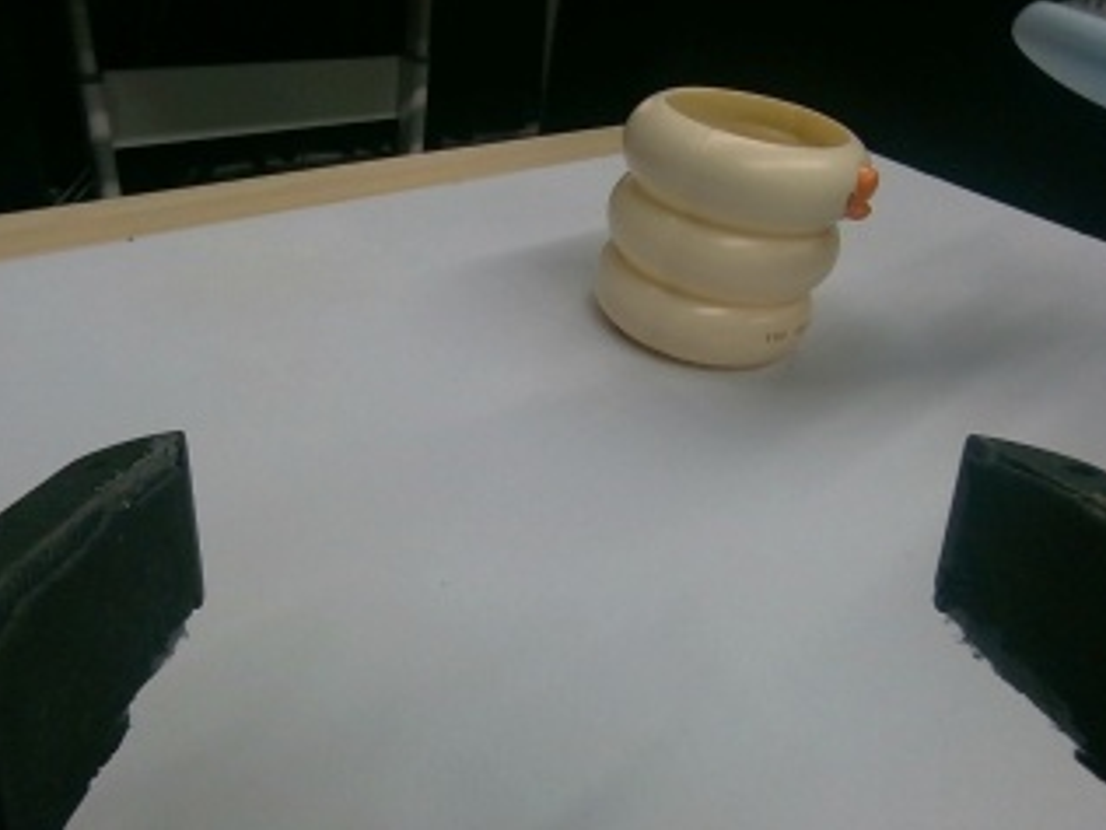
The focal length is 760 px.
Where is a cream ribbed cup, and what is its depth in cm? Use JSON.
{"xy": [729, 225], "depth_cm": 29.9}
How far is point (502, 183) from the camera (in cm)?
49.1
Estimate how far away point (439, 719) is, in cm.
19.0
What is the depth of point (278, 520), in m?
0.24
